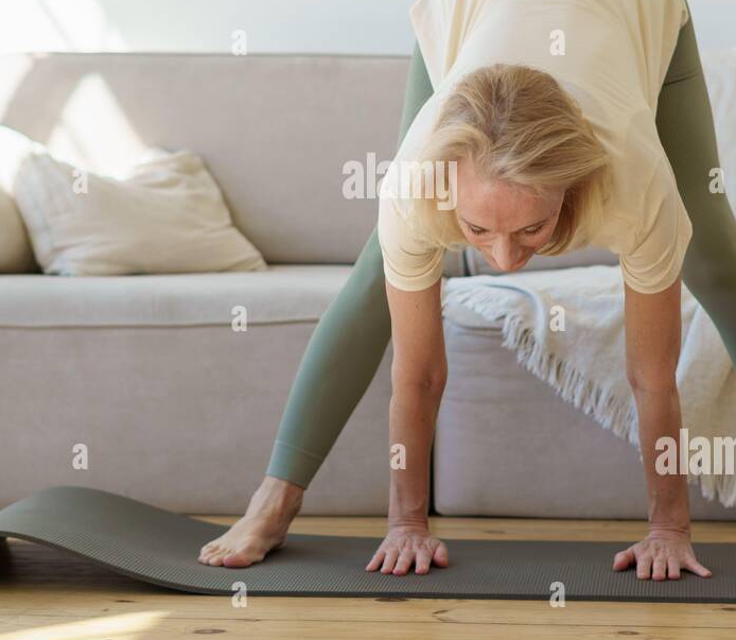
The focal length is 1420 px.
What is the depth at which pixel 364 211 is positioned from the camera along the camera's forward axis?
331 cm

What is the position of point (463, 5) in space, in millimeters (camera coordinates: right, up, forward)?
(137, 449, 2004)

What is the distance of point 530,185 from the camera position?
159 centimetres

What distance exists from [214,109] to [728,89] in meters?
1.21

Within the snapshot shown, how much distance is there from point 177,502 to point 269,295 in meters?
0.43

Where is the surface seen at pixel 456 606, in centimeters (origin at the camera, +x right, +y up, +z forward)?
(12, -40, 199)

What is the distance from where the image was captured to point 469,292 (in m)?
2.69

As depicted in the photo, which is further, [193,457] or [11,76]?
[11,76]

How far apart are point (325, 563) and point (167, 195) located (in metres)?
1.22

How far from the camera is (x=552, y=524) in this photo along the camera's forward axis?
2603 millimetres

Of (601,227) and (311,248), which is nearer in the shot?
(601,227)

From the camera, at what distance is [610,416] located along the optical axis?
101 inches

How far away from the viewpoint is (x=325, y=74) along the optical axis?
3.35m

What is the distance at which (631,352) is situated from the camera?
6.58 ft

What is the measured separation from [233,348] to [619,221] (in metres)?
1.12

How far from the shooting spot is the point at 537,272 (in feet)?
9.70

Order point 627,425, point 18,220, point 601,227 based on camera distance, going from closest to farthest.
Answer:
point 601,227 → point 627,425 → point 18,220

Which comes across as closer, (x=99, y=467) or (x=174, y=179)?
(x=99, y=467)

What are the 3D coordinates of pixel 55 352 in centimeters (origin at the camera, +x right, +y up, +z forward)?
(-60, -6, 273)

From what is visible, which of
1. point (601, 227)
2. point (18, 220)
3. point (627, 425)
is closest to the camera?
point (601, 227)

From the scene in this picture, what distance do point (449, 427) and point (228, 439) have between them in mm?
417

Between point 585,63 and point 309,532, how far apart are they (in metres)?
1.11

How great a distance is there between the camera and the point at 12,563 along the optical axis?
2.27 metres
